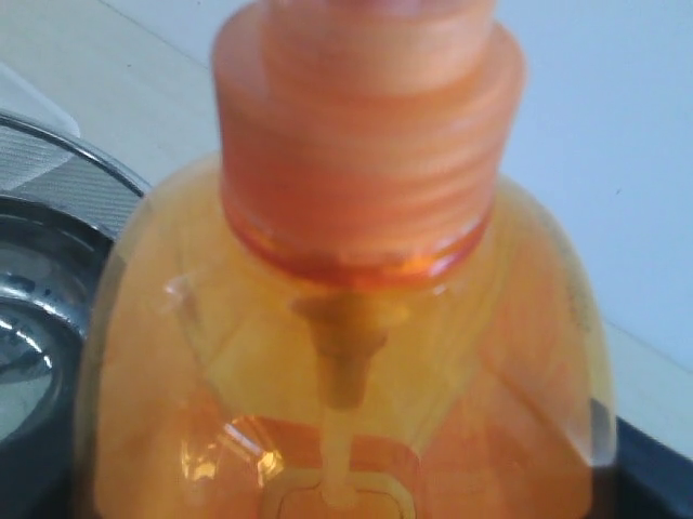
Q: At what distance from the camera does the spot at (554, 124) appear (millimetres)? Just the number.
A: 359
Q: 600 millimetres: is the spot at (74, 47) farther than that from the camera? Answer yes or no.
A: no
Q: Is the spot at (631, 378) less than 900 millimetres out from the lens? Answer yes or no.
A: yes
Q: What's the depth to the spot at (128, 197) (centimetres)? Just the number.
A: 23.2
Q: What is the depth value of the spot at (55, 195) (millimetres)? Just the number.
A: 220
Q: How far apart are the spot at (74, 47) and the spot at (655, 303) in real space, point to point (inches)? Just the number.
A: 18.7
